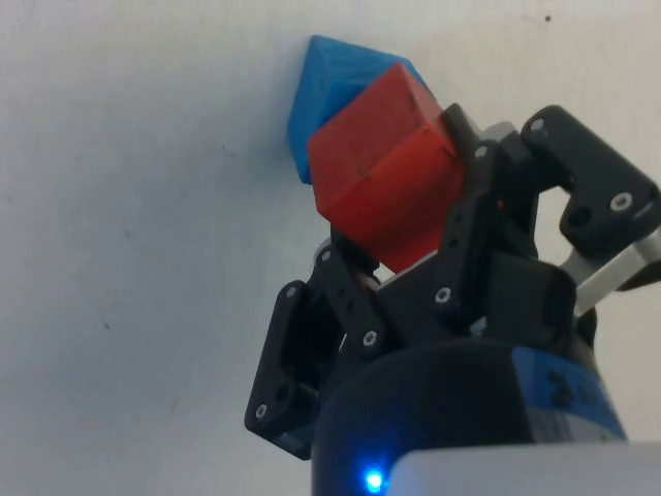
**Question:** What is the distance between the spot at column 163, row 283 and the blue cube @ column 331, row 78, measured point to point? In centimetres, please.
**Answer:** 16.8

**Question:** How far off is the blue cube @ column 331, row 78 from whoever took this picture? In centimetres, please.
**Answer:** 25.2

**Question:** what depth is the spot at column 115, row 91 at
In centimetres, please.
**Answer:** 28.6

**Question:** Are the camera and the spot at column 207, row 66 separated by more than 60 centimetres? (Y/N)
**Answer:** N

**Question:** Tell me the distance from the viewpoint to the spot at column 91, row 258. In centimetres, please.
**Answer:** 34.0

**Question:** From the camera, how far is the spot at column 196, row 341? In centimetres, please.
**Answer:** 39.3

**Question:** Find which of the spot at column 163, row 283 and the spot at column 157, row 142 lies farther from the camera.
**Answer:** spot at column 163, row 283

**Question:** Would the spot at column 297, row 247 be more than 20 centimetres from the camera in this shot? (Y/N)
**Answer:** Y

